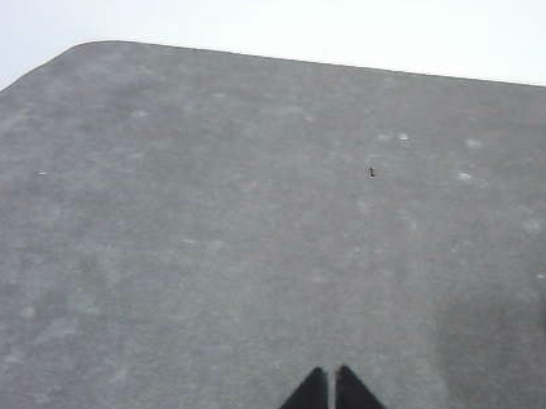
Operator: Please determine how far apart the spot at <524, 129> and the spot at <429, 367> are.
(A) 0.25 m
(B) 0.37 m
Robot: (B) 0.37 m
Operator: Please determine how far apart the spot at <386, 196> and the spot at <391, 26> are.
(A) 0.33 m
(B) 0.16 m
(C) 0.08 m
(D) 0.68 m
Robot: (A) 0.33 m
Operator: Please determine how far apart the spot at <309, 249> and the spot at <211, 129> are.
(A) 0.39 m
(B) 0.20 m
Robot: (B) 0.20 m
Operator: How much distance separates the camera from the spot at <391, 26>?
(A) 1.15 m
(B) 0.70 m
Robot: (B) 0.70 m
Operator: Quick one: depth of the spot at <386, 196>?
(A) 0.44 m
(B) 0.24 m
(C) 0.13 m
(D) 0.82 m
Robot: (A) 0.44 m
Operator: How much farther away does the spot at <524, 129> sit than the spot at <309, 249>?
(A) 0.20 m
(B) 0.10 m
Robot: (A) 0.20 m
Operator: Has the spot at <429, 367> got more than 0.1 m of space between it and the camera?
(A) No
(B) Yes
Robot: (B) Yes
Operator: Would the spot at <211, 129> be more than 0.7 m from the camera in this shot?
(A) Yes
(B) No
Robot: (B) No
